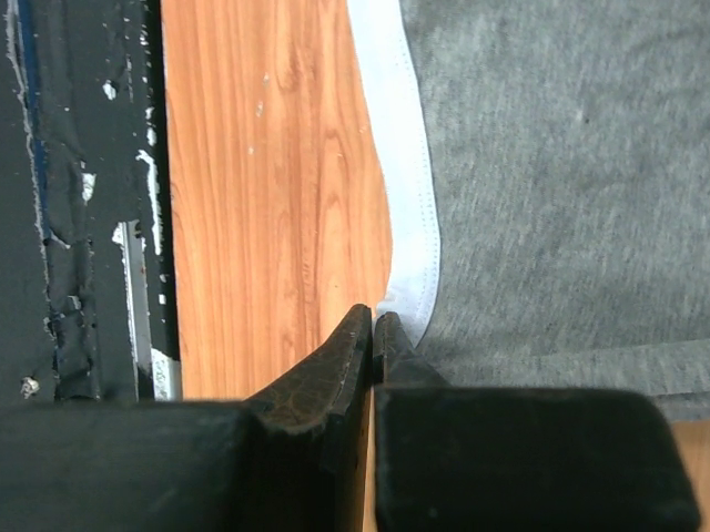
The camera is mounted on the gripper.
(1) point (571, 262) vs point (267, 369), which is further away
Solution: point (267, 369)
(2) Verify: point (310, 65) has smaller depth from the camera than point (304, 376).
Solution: no
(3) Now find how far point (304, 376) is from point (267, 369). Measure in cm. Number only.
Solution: 11.8
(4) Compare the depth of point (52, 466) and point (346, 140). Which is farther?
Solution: point (346, 140)
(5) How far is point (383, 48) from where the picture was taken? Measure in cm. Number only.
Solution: 16.3
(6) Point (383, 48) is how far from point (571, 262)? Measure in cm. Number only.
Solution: 9.7
